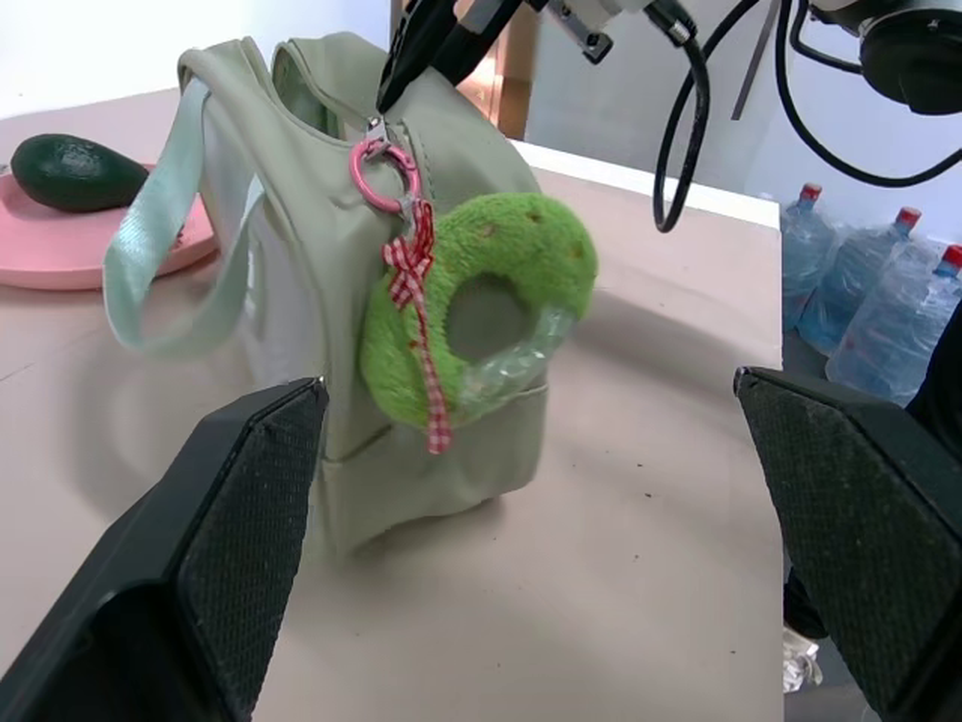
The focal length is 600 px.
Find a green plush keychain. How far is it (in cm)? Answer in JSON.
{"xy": [522, 239], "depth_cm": 17.4}
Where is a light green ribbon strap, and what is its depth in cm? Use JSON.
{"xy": [145, 239], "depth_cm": 22.9}
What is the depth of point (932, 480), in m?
0.063
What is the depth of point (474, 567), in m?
0.239
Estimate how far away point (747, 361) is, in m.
0.390
